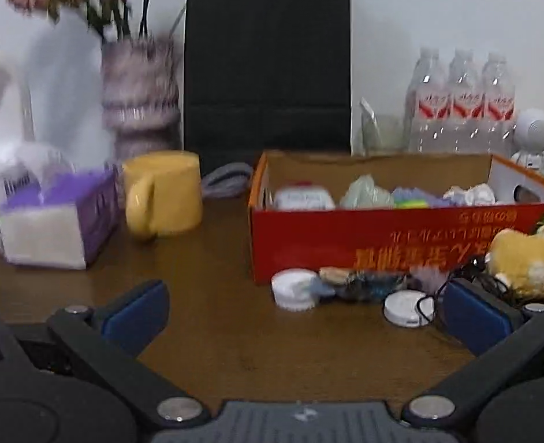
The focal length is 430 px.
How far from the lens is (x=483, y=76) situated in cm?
65.1

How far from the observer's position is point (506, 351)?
76mm

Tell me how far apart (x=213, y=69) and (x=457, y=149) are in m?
0.425

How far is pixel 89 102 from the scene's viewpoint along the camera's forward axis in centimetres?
76.1

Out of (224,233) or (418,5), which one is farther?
(418,5)

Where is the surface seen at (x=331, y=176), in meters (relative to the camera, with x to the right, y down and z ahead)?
(0.079, -0.060, 0.570)

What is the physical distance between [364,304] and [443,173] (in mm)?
305

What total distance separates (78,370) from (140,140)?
0.628 metres

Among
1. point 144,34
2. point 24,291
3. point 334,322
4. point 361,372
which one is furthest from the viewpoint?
point 144,34

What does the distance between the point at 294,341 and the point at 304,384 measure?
4.8 centimetres

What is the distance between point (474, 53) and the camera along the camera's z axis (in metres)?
0.660

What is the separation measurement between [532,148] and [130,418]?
770 millimetres

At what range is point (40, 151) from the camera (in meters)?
0.408

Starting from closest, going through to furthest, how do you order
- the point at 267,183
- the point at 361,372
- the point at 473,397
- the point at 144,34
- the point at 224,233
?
1. the point at 473,397
2. the point at 361,372
3. the point at 224,233
4. the point at 267,183
5. the point at 144,34

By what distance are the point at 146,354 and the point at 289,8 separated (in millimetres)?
507

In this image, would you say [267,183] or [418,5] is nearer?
[267,183]

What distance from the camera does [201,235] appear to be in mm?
492

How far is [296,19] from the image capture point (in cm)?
57.8

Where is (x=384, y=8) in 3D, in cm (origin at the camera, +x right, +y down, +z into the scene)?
(18.9, -35.9, 65.2)

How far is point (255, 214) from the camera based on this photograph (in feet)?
1.166

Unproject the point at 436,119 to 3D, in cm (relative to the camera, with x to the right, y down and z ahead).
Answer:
(26.9, -16.4, 65.8)

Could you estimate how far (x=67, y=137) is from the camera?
2.590 feet

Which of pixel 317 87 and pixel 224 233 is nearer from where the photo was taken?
pixel 224 233
